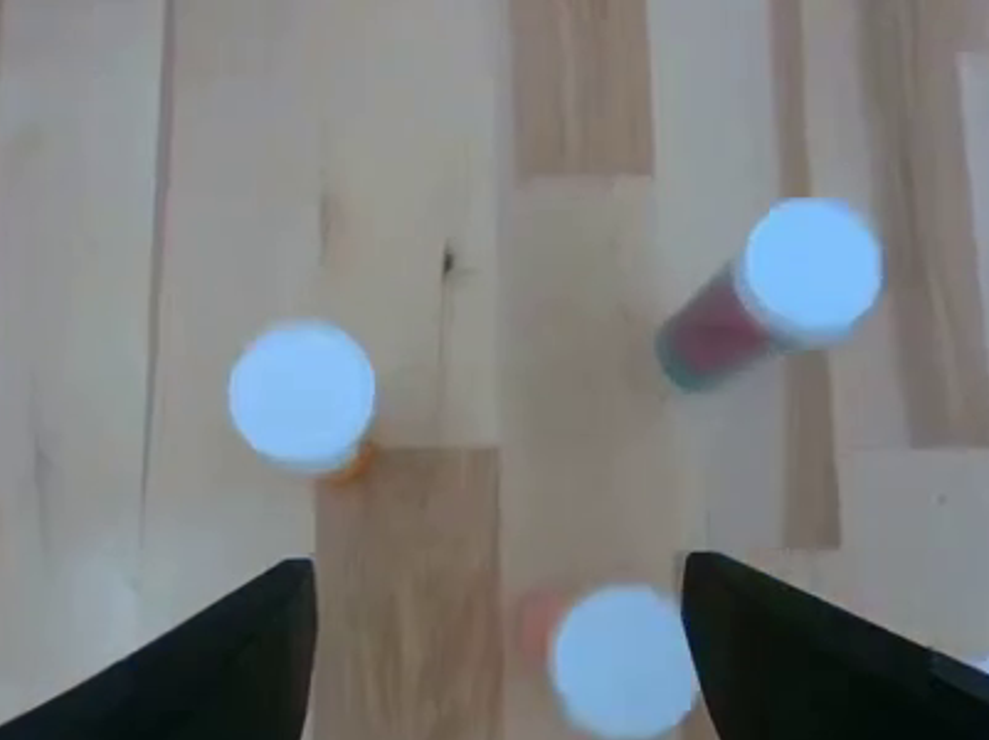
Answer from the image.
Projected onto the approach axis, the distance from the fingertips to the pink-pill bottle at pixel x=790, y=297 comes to 5 cm.
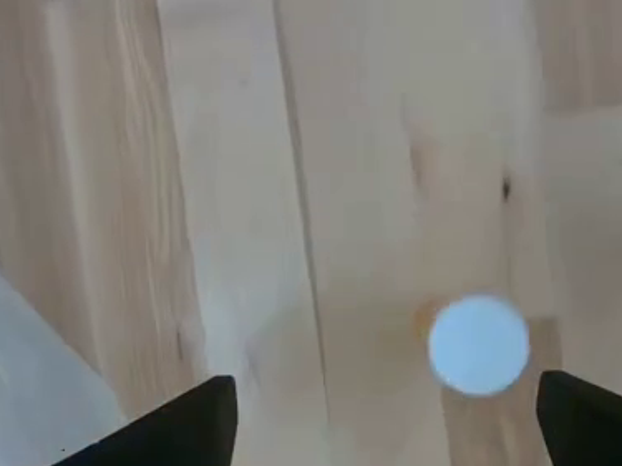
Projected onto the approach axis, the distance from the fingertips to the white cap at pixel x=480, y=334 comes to 3 cm.
